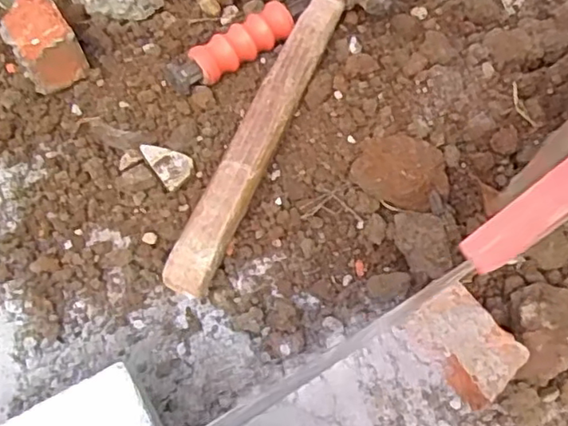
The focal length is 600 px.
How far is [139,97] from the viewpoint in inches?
17.96

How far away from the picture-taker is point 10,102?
472 mm

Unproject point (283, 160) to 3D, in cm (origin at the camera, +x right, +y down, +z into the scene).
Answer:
(0.0, -4.0, 45.6)

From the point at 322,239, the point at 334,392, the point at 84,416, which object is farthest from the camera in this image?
the point at 322,239

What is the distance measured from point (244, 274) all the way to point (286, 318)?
0.154 ft

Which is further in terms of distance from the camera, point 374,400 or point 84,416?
point 374,400

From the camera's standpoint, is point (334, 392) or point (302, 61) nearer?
point (334, 392)

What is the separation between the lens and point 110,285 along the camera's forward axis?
444 millimetres

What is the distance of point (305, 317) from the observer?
43.3 cm

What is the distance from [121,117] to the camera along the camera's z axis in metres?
0.454

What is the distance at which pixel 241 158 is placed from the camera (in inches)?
16.91

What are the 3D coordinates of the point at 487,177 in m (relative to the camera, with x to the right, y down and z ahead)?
(0.154, -0.027, 0.455)

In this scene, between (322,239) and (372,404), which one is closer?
(372,404)

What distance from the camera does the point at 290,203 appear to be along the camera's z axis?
446mm

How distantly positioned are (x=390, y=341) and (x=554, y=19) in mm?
293

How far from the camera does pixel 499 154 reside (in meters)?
0.456

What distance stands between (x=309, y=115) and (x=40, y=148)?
0.211m

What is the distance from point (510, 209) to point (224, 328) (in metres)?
0.216

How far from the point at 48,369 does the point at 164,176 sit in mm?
153

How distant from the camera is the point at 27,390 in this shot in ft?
1.339

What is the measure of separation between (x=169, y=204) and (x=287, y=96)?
118mm

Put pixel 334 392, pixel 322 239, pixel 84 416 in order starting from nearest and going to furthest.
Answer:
pixel 84 416, pixel 334 392, pixel 322 239

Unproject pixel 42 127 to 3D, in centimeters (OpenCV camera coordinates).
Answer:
(-18.8, -6.7, 47.2)
